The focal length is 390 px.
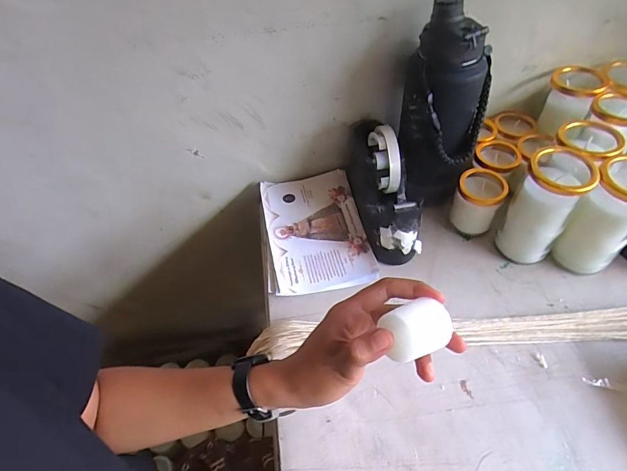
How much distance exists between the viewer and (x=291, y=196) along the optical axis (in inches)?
24.94

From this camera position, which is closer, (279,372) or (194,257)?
(279,372)

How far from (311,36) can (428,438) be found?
19.43 inches

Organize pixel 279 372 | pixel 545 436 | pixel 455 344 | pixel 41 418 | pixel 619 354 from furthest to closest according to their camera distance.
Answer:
pixel 619 354
pixel 545 436
pixel 279 372
pixel 455 344
pixel 41 418

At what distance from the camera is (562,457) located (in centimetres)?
38.1

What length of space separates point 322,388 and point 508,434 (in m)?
0.23

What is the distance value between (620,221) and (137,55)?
60.6cm

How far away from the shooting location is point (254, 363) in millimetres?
342

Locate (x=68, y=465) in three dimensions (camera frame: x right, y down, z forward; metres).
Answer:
(-0.148, 0.139, 0.234)

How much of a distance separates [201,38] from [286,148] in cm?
19.2

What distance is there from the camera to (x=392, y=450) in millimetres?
391

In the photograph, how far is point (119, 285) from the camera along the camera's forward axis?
753 mm

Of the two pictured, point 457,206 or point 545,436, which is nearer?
point 545,436

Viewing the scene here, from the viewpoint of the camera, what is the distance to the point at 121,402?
14.13 inches

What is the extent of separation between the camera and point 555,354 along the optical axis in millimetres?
443

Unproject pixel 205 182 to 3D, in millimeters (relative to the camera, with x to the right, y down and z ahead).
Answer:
(-179, -88, 646)

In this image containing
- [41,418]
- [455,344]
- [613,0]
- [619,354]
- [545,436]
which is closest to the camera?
[41,418]

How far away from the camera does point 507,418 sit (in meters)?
0.41

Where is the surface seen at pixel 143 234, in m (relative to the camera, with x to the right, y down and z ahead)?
(-0.306, -0.002, 0.700)

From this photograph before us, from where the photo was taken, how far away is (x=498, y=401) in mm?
415

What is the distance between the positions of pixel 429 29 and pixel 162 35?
1.061 ft

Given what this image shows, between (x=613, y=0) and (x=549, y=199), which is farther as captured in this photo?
(x=613, y=0)

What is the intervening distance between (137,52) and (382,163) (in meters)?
0.34
